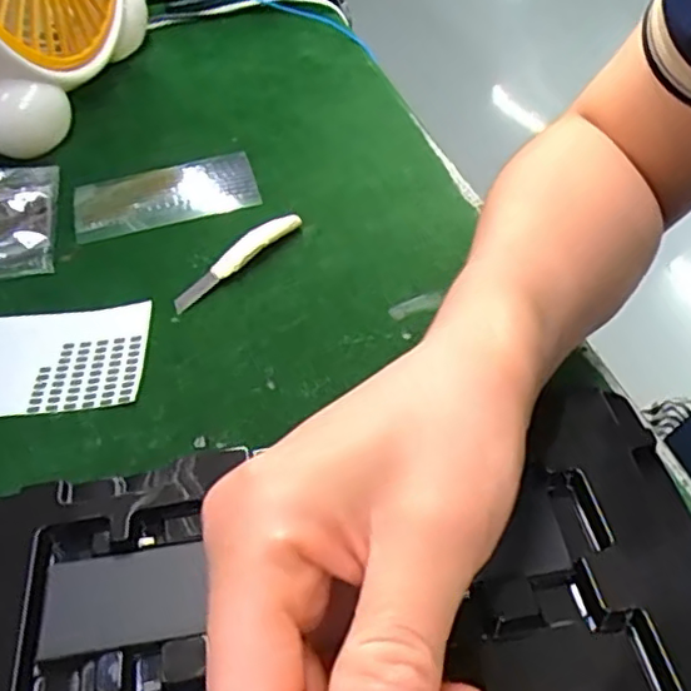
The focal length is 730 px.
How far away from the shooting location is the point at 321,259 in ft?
1.30

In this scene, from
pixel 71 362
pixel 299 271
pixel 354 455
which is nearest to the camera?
pixel 354 455

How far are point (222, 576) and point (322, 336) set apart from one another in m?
0.21

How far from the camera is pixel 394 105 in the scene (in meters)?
0.50

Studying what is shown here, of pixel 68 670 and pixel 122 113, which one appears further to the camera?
pixel 122 113

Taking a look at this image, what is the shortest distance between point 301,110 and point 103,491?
309 mm

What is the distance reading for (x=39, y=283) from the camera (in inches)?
15.36

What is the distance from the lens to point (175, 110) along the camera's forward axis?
1.673ft

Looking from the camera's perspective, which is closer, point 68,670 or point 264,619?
point 264,619

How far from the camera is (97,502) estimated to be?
28.6 centimetres

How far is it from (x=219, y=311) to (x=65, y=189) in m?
0.15

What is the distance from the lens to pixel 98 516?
28.3 centimetres

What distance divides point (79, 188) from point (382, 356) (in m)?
0.23

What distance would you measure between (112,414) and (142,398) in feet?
0.05

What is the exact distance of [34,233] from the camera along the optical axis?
16.07 inches

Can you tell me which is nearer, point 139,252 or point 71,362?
point 71,362

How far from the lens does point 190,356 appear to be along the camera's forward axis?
0.35 meters

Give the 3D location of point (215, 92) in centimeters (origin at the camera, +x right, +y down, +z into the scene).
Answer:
(-9.5, -18.6, 53.4)

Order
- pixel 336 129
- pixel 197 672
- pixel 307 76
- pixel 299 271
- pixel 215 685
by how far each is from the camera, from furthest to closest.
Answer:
pixel 307 76, pixel 336 129, pixel 299 271, pixel 197 672, pixel 215 685

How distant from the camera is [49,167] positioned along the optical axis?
0.45m

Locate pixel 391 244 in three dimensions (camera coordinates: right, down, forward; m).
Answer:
(0.025, -0.055, 0.395)

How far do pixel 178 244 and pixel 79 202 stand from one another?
8.5cm

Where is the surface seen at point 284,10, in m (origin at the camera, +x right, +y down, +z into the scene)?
(-0.049, -0.271, 0.591)
